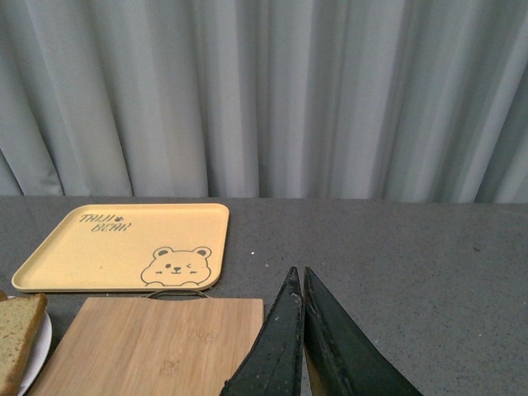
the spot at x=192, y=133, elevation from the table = 0.145 metres.
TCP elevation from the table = 0.283 metres.
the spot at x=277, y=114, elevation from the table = 0.174 metres.
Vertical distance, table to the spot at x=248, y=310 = 0.015 metres.
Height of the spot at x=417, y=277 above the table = 0.000 metres.
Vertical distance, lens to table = 0.353 metres.
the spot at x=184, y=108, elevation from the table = 0.195 metres.
